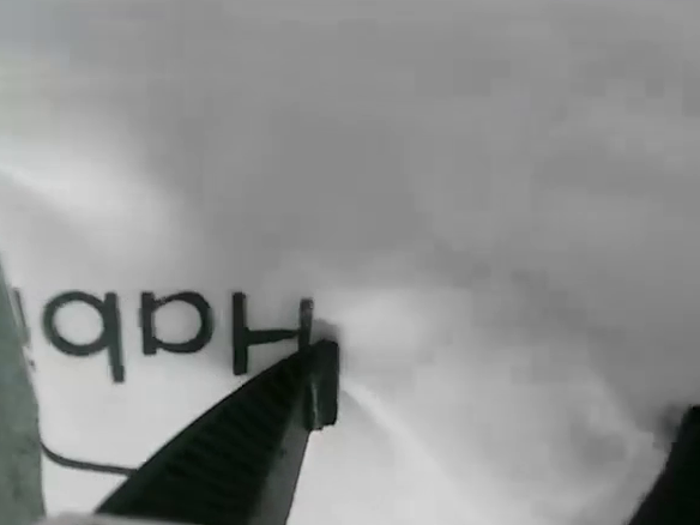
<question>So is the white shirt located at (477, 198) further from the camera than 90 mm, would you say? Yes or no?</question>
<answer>Yes</answer>
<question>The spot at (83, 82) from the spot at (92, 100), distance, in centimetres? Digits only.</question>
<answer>0.4</answer>
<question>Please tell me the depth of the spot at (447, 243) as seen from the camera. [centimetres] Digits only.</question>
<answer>11.6</answer>
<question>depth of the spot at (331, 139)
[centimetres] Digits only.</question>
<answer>10.9</answer>
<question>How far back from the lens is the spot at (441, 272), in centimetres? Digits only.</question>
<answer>11.6</answer>
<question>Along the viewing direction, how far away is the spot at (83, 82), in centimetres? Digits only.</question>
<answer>10.8</answer>
